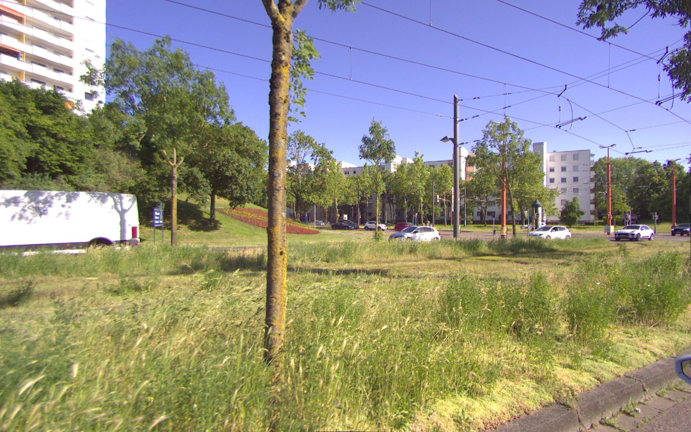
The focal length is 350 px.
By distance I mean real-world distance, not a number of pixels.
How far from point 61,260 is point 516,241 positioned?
661 inches

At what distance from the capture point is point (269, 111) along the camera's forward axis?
2.50 m

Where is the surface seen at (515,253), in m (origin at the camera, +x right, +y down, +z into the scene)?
(6.39, 1.27, 13.51)

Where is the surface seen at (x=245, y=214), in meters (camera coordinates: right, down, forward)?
(-9.68, -0.42, 33.44)

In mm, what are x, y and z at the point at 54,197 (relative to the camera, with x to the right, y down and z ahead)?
(-10669, -749, 12866)

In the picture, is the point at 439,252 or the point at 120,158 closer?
the point at 439,252

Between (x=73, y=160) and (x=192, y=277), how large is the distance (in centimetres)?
2501

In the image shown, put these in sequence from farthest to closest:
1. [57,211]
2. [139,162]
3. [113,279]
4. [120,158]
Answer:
[139,162], [120,158], [57,211], [113,279]

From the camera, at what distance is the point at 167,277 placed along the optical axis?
7427mm

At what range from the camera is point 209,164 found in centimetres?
2650

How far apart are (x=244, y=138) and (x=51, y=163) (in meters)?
13.0

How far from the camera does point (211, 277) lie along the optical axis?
22.0 ft

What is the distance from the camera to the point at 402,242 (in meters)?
14.7

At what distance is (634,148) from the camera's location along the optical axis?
66.1ft

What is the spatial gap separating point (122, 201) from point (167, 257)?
622cm

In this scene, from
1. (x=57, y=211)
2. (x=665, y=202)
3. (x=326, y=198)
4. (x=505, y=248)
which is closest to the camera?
(x=57, y=211)

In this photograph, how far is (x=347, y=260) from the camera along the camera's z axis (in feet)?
35.5

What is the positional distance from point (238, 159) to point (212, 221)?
5.95m

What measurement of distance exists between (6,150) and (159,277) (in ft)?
67.0

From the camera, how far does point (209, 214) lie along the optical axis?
28208 mm

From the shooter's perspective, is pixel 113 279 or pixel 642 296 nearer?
pixel 642 296

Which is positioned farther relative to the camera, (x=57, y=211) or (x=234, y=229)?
(x=234, y=229)

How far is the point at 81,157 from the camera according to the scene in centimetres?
2637
